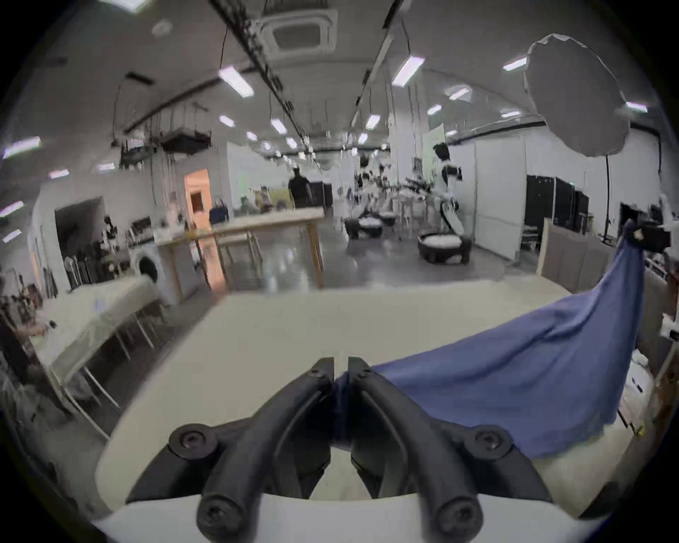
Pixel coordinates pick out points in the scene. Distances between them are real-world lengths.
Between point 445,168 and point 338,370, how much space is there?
2398 mm

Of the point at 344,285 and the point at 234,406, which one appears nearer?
the point at 234,406

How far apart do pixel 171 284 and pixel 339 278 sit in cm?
196.9

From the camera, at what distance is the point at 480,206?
2615 millimetres

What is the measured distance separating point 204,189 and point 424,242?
22.777 ft

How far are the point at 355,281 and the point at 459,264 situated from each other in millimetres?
1422

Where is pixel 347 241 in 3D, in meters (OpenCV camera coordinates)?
(0.150, -0.591, 3.826)

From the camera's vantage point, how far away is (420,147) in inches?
183.88

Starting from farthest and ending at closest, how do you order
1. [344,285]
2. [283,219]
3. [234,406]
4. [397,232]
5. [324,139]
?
[324,139]
[397,232]
[344,285]
[283,219]
[234,406]

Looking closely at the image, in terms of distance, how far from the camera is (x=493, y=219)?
2401 mm

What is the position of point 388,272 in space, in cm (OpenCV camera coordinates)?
(58.7, -0.4, 236.9)

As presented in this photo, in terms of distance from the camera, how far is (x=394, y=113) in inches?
171.28

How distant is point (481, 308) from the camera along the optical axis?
2.401 feet

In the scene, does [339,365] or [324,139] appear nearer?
[339,365]

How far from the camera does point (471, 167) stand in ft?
8.472

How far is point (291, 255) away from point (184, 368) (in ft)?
9.514

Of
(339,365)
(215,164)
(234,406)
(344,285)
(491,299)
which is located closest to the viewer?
(234,406)

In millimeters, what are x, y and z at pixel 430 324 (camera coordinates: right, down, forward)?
(338, 195, 689)

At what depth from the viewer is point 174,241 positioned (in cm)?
150.2

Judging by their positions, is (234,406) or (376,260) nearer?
(234,406)

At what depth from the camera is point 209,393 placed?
43.9cm

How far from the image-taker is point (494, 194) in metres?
2.273

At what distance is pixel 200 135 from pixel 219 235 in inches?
231.66
